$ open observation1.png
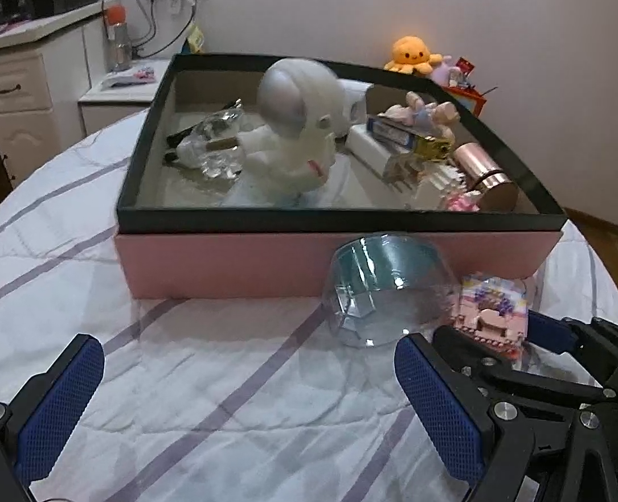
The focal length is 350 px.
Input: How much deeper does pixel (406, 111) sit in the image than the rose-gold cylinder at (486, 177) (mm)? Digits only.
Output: 53
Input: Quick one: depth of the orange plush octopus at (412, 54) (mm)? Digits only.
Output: 1044
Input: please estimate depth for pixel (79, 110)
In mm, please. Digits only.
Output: 906
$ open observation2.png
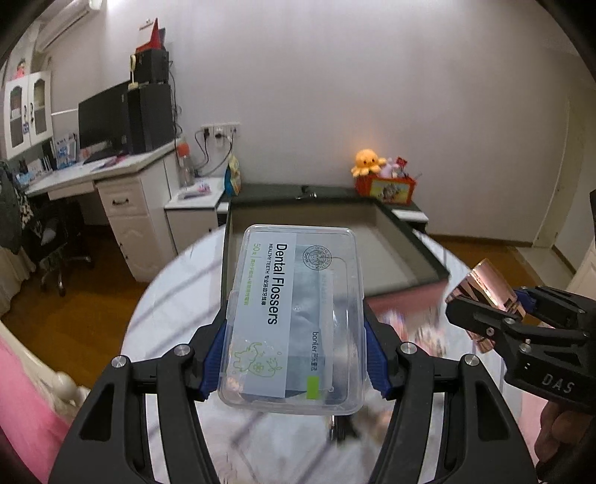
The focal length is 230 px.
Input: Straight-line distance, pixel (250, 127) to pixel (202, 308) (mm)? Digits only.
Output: 1234
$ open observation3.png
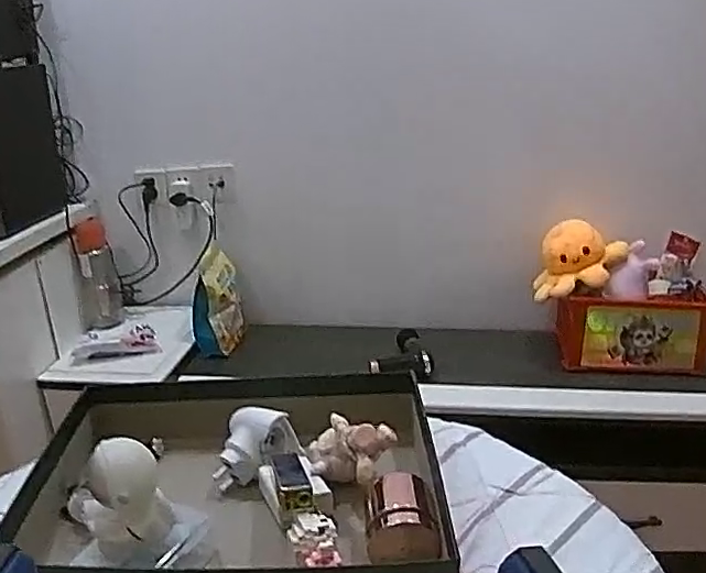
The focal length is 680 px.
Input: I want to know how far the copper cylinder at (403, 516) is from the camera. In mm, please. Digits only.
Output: 390
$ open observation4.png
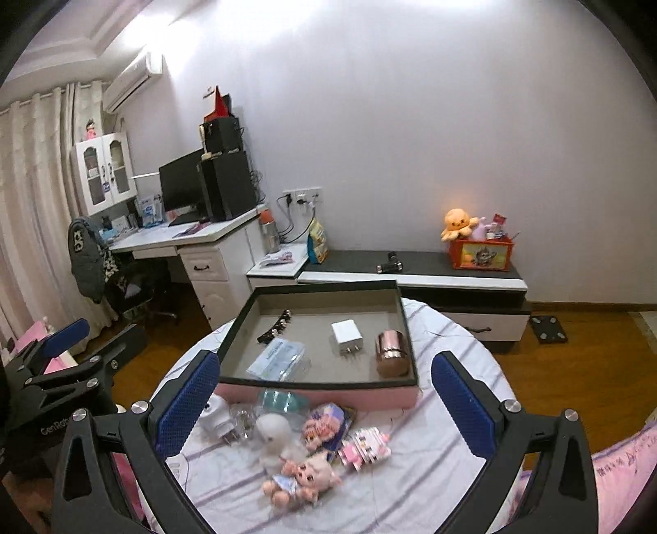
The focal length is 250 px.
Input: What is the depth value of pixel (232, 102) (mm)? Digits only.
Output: 1243
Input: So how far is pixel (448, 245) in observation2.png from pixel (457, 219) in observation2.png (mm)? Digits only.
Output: 238
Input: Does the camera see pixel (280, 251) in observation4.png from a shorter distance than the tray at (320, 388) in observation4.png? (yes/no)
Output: No.
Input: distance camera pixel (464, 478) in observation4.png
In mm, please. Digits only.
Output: 180
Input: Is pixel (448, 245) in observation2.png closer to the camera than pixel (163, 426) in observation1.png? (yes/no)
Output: No.
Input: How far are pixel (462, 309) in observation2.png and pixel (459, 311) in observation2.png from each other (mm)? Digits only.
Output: 3
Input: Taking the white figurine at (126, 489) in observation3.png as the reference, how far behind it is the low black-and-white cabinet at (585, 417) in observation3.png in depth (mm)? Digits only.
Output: 832
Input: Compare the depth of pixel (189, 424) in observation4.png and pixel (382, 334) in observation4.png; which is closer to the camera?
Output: pixel (189, 424) in observation4.png
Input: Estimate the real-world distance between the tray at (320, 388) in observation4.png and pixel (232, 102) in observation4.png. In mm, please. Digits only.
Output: 1696
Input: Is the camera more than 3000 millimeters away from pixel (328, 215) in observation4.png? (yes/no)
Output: No.
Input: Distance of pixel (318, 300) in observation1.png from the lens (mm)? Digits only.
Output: 188
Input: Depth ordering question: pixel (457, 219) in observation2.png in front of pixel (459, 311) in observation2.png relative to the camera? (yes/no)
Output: No.
